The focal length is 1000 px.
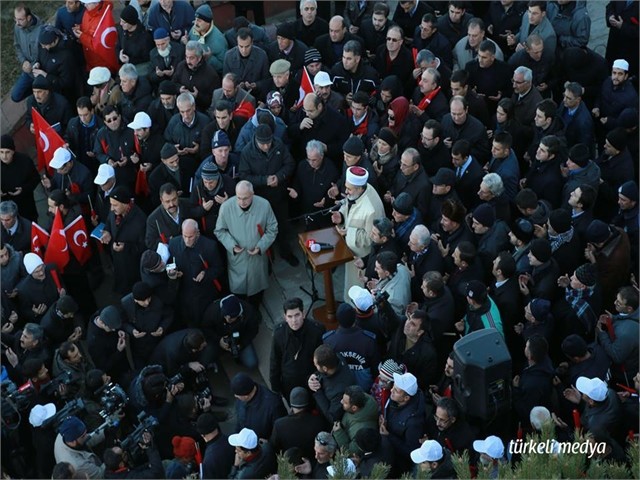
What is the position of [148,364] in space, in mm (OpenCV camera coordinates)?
(-1707, 1240, 9984)

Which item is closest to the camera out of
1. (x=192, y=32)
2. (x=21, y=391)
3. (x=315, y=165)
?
(x=21, y=391)

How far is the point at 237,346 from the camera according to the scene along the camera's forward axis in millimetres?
10289

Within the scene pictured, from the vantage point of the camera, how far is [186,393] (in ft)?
30.3

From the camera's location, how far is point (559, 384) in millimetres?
8664

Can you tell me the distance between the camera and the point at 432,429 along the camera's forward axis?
8297 mm

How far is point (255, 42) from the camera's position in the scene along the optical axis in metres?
12.9

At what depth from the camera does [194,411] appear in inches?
360

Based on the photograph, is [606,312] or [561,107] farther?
[561,107]

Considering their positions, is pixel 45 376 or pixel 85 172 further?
pixel 85 172

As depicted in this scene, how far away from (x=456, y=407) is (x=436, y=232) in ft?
8.05

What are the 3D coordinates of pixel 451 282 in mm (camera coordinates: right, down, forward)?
(1248, 403, 9516)

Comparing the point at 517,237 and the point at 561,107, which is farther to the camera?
the point at 561,107

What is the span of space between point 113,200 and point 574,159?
189 inches

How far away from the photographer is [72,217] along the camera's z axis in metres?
10.7

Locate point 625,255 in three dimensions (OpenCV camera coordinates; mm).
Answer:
(2937, 149, 9641)

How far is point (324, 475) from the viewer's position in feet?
26.4

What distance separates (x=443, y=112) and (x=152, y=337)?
429cm

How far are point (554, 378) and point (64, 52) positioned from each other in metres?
7.66

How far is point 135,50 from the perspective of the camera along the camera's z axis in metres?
12.9

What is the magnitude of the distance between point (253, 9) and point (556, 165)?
20.8ft

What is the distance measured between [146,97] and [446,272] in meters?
4.54

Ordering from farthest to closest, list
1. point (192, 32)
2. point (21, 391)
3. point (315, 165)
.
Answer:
point (192, 32) > point (315, 165) > point (21, 391)
